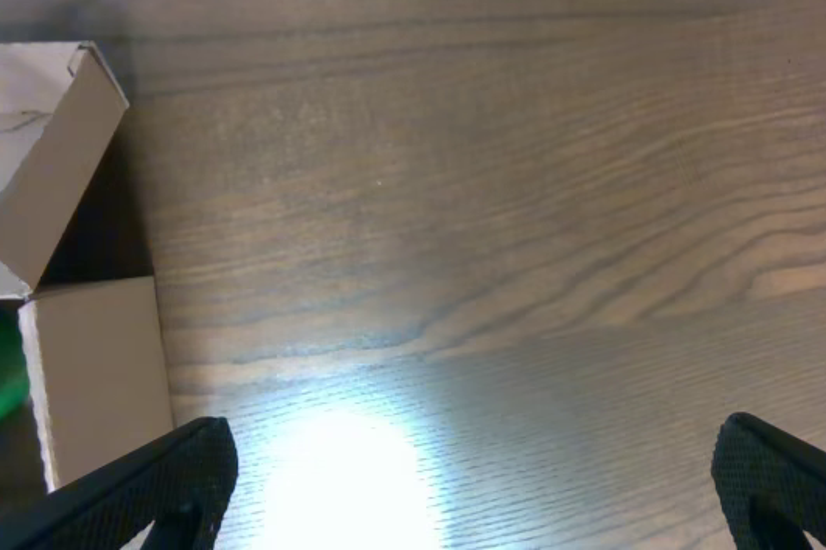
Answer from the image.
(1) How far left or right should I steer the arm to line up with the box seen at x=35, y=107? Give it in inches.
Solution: 10.6 in to the left
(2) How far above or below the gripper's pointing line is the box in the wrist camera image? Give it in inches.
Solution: 1.3 in up
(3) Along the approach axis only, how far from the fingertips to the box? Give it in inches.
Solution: 9.7 in
